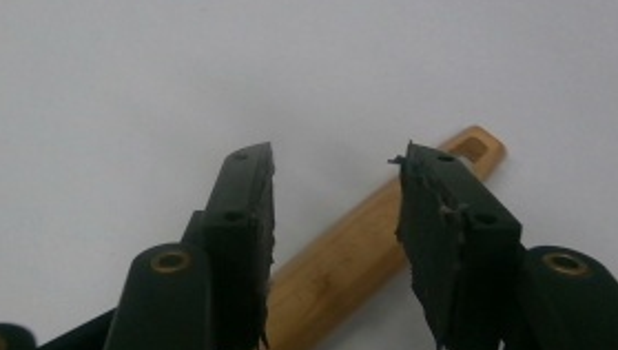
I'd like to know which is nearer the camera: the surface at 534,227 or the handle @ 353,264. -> handle @ 353,264
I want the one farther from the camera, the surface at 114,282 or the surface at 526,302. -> surface at 114,282
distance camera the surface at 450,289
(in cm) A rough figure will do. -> 8
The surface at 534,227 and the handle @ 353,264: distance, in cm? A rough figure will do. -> 7
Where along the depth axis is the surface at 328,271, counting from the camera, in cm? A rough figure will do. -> 13
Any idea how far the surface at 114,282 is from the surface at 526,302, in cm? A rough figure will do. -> 13
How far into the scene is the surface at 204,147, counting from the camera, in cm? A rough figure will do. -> 18
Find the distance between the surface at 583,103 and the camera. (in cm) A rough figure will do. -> 18
